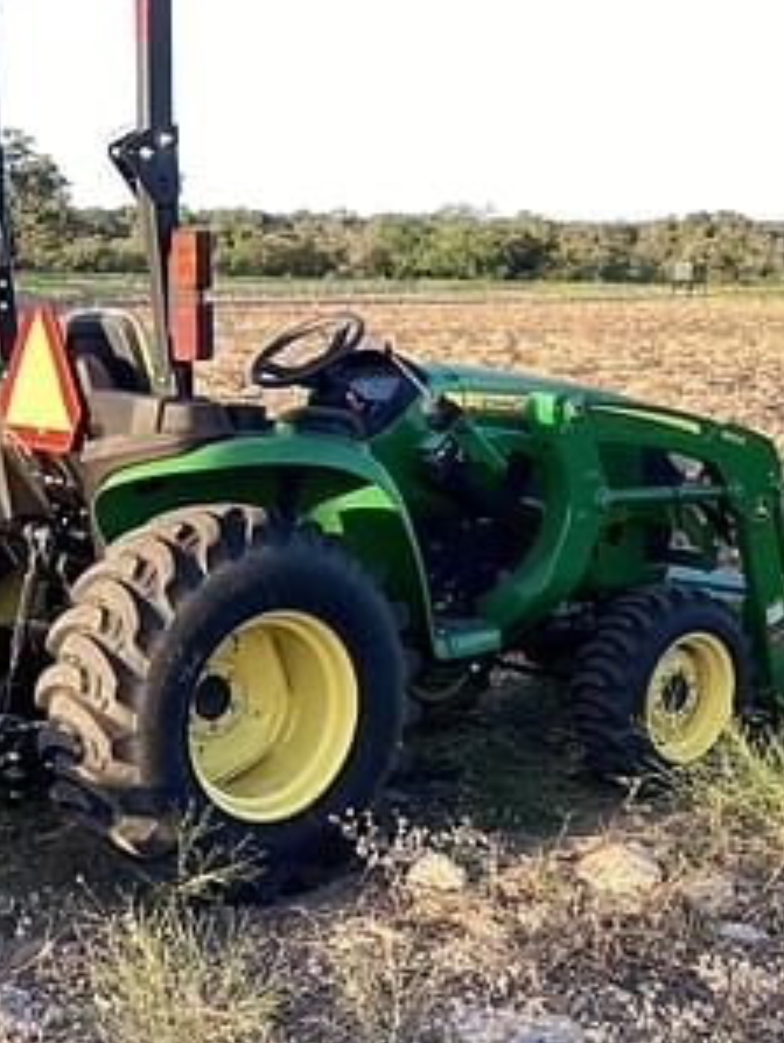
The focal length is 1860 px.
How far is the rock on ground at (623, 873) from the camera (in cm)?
469.5
